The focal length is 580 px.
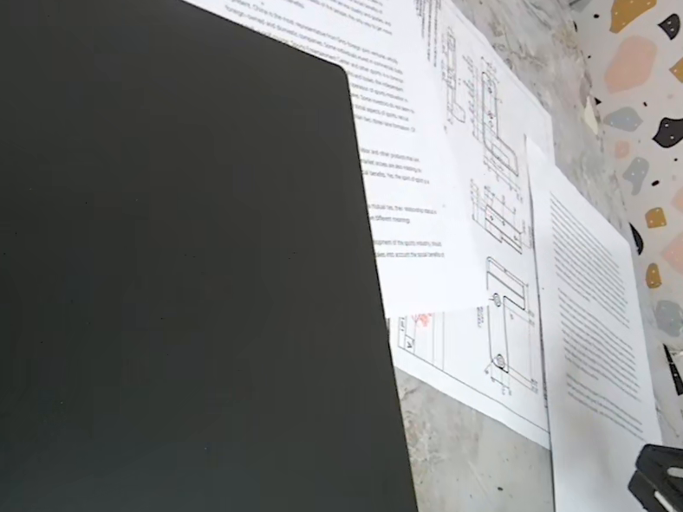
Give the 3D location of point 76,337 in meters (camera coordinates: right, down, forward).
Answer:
(-0.084, 0.024, 0.173)

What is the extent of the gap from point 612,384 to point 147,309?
0.423 meters

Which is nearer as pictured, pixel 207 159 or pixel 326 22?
pixel 207 159

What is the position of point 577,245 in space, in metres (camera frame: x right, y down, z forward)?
(0.198, -0.007, 0.525)

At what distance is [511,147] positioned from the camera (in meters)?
0.475

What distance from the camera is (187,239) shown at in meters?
0.215

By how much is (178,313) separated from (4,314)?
0.194ft

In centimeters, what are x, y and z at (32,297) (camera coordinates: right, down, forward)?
(-9.5, 1.2, 16.6)

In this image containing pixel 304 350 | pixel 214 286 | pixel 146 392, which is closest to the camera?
pixel 146 392

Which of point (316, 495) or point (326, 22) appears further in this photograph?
point (326, 22)

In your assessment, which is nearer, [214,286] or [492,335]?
[214,286]

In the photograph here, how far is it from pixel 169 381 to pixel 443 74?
1.007 feet

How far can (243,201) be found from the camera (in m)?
0.242

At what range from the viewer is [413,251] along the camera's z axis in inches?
13.08

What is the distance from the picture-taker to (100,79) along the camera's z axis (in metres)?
0.205

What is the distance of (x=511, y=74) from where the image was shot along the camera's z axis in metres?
0.520

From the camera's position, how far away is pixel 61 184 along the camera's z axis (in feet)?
0.600

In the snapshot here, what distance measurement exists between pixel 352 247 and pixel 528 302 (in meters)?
0.184

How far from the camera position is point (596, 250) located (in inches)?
21.83

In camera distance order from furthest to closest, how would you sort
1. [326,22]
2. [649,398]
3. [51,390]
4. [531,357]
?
[649,398]
[531,357]
[326,22]
[51,390]

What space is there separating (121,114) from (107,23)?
3.5 centimetres

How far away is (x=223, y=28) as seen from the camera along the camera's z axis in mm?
262

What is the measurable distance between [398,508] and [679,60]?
641mm
